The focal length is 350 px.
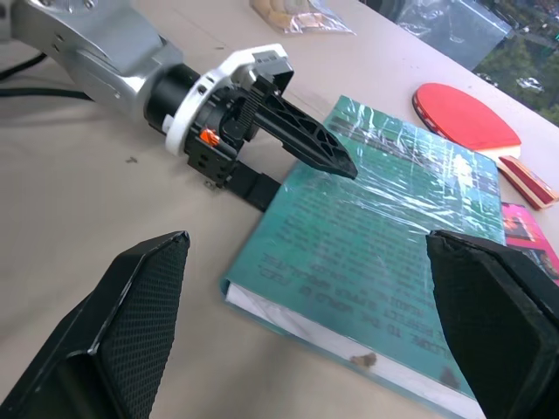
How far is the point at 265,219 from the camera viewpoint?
21.9 centimetres

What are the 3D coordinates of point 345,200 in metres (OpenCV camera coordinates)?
(0.049, -0.006, 0.242)

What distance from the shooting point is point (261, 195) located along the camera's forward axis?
0.260m

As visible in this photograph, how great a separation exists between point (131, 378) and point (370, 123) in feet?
0.984

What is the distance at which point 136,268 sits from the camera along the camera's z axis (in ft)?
0.236

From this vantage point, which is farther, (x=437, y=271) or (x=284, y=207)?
(x=284, y=207)

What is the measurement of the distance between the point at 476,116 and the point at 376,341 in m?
0.424

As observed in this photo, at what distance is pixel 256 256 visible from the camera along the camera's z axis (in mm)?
201

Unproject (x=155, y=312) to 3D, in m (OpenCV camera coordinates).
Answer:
(-0.027, 0.023, 0.077)

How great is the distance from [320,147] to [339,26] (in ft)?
1.275

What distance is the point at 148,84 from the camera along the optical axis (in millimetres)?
208

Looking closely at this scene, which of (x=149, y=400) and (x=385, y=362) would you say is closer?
(x=149, y=400)

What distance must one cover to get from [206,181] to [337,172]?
10.7 centimetres

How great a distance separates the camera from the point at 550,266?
0.307 meters

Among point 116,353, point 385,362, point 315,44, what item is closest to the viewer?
point 116,353

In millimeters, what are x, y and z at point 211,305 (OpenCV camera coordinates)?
(-40, 60, 215)

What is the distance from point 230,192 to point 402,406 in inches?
7.40

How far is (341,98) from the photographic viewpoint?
326mm

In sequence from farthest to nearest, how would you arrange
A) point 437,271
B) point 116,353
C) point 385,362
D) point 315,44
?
point 315,44, point 385,362, point 437,271, point 116,353

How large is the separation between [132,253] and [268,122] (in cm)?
15.4

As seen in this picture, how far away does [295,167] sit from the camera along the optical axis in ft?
0.830

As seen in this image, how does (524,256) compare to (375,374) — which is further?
(375,374)

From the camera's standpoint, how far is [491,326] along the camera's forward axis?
0.069m
